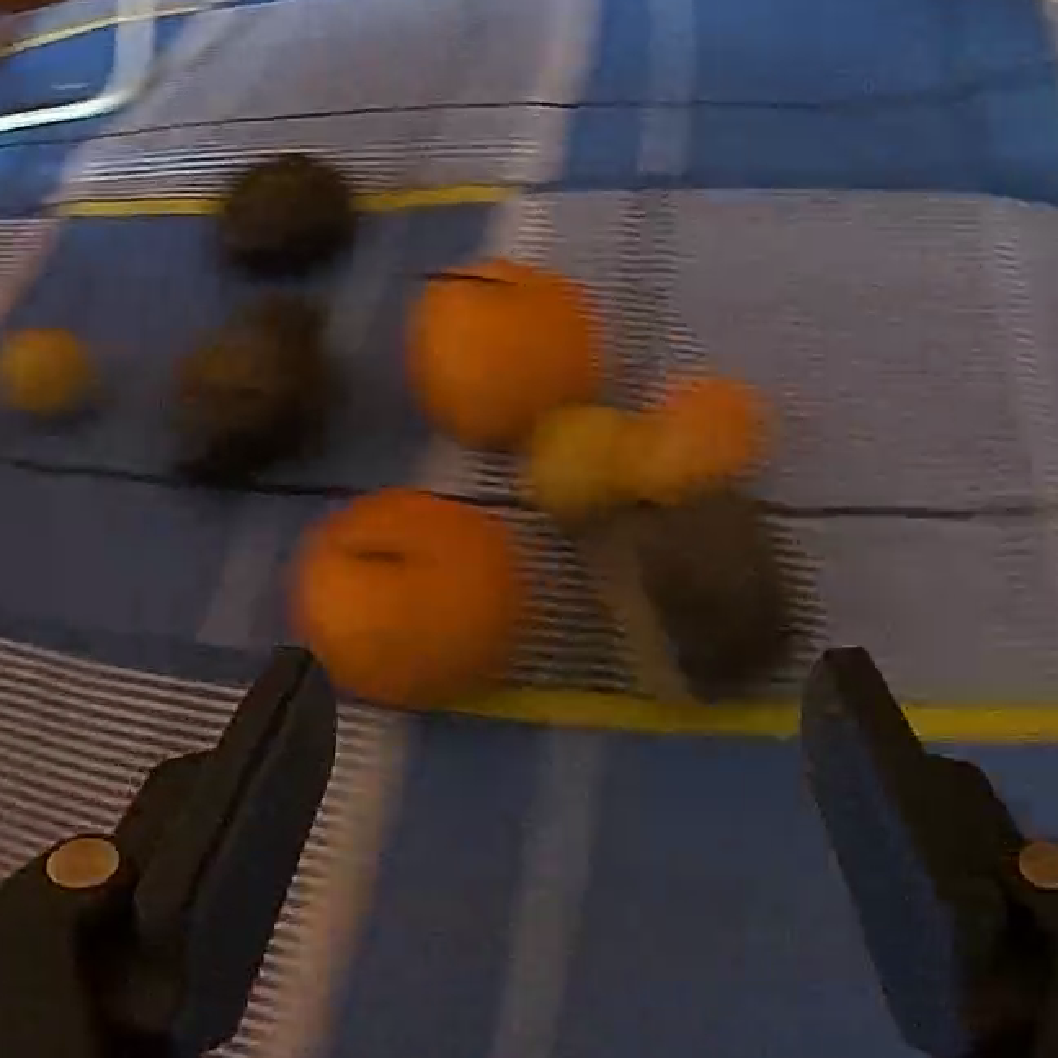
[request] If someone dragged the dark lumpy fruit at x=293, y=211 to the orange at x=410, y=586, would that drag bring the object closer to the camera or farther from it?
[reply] closer
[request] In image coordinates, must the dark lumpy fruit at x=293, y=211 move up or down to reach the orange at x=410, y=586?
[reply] down
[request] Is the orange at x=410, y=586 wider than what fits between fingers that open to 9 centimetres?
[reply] no
